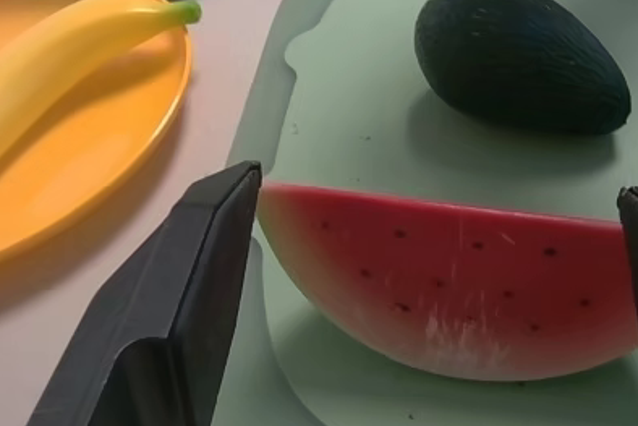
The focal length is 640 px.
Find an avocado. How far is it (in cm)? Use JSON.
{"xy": [502, 51], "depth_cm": 22.5}
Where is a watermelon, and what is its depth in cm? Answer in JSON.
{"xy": [459, 290], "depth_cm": 16.6}
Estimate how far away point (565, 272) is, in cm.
15.6
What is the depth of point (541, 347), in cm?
16.9
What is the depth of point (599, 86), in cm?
22.8
